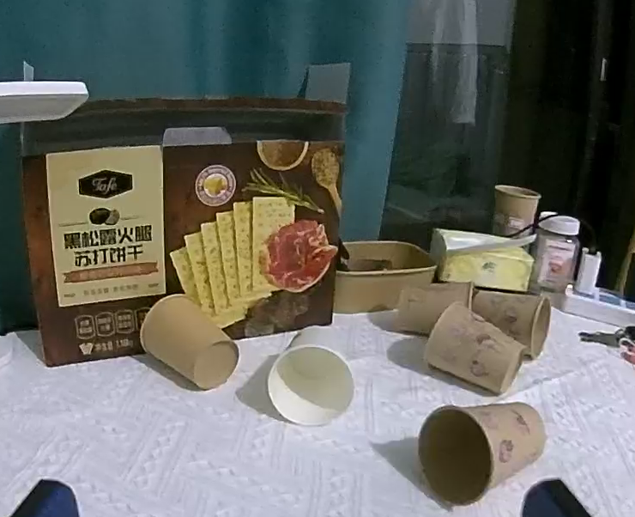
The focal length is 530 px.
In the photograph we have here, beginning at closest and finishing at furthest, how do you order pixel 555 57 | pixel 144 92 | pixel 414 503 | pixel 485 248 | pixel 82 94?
pixel 414 503 → pixel 82 94 → pixel 144 92 → pixel 485 248 → pixel 555 57

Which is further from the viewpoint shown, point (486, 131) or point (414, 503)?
point (486, 131)

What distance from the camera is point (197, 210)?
50.2 centimetres

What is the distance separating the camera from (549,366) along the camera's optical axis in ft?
1.80

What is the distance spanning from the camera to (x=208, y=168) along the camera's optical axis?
1.623 ft

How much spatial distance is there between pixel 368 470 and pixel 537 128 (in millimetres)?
1177

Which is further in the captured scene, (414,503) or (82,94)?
(82,94)

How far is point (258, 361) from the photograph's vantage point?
0.52 metres

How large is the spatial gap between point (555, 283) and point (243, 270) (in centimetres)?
48.8

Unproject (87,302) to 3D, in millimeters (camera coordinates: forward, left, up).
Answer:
(476, 222, -38)

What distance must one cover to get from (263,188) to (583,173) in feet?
3.20

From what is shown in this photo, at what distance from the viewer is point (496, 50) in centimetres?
135.5

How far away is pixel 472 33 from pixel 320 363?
4.336ft

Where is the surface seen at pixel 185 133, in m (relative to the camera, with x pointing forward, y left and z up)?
(0.476, 0.121, 0.119)

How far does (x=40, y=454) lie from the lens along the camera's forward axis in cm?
34.9

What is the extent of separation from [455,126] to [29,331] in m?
1.27

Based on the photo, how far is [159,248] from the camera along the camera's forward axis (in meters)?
0.50

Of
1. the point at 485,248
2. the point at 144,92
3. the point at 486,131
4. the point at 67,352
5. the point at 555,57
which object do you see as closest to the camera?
the point at 67,352

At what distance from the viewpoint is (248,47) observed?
0.62m

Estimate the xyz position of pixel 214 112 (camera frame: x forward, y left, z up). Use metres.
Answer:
(0.483, 0.096, 0.140)

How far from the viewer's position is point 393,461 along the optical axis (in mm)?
388

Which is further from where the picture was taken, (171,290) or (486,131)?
(486,131)

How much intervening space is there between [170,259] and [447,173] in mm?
1135
